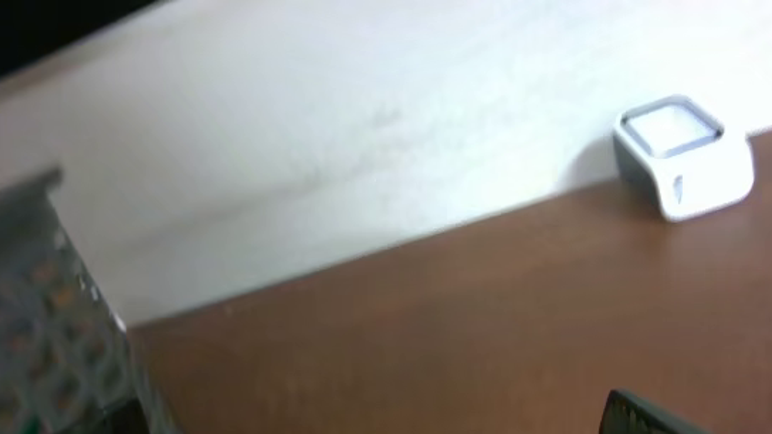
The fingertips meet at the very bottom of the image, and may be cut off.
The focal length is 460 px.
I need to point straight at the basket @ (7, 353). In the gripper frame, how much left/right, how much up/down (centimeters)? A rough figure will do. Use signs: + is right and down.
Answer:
(-20, 9)
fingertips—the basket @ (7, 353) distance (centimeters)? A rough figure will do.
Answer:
25
